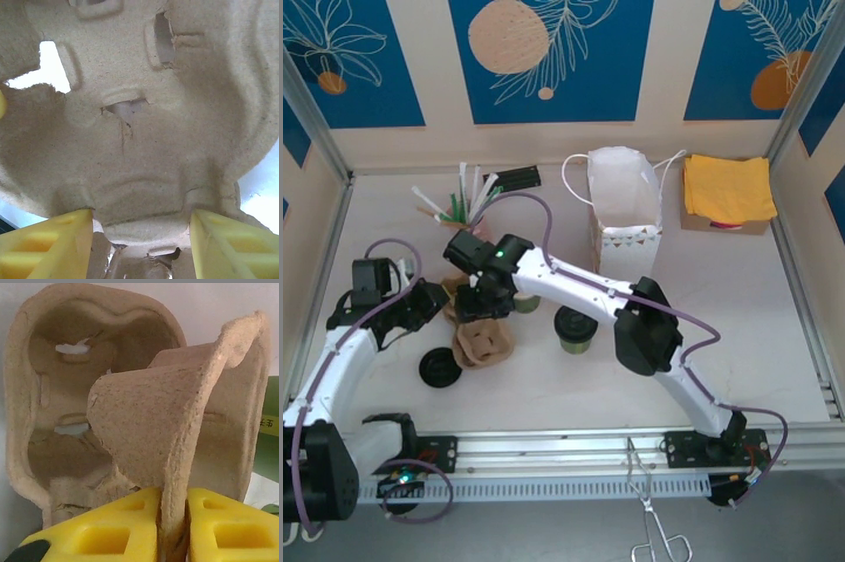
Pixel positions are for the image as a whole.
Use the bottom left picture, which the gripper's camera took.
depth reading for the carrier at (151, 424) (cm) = 10
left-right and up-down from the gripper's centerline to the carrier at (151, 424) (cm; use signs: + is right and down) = (-1, -2)
